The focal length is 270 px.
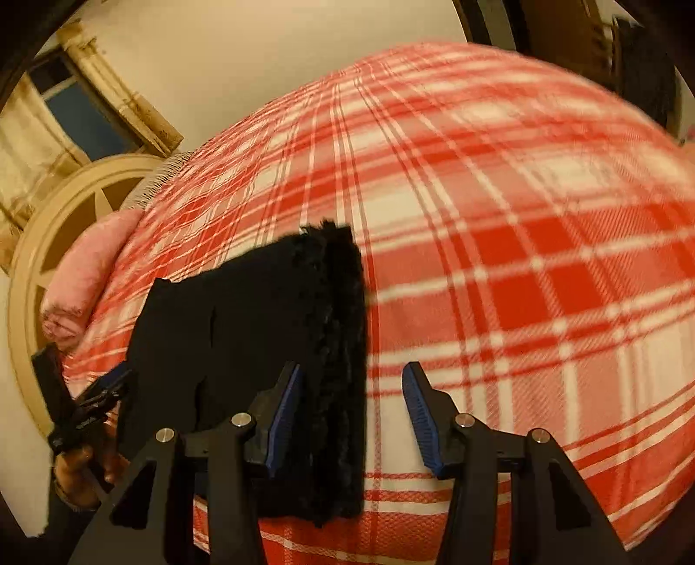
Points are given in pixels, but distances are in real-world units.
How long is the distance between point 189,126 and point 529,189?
8.320ft

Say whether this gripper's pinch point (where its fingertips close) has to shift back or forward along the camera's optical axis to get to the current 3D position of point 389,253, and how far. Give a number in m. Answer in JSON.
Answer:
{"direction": "forward", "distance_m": 0.051}

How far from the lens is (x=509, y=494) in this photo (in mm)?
84

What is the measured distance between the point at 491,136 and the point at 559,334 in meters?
0.215

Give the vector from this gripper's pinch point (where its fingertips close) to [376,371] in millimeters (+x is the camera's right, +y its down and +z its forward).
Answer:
(13, 3, 14)

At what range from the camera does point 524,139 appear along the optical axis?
0.621 ft

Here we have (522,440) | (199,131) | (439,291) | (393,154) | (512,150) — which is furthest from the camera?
(199,131)

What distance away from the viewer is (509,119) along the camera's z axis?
21.8 cm

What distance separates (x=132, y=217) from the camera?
2.519 feet

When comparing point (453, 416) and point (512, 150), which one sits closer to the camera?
point (453, 416)

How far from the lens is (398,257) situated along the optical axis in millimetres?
175

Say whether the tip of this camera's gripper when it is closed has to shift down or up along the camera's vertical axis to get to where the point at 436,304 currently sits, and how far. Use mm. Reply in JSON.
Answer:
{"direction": "up", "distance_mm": 33}

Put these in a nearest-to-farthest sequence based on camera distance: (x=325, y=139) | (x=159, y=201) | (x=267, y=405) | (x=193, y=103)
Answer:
1. (x=267, y=405)
2. (x=325, y=139)
3. (x=159, y=201)
4. (x=193, y=103)

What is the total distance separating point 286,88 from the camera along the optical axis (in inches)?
61.37

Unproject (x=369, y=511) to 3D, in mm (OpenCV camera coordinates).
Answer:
(10, 111, 107)

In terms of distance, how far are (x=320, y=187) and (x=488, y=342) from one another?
0.230 meters

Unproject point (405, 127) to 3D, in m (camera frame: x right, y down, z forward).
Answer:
(0.070, -0.218, 0.284)

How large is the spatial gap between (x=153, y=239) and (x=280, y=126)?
42.6cm

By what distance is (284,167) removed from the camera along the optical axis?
0.351 meters

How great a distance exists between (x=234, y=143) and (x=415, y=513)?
931 mm

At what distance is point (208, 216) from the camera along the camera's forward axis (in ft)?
1.338

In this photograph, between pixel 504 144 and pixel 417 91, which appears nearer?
pixel 504 144

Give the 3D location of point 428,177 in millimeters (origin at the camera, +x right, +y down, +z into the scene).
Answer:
(68, -105, 209)

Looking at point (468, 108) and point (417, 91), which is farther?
point (417, 91)

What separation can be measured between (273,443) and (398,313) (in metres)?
0.107

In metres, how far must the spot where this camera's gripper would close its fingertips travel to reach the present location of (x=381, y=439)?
0.040

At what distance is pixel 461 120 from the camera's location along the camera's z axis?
0.250m
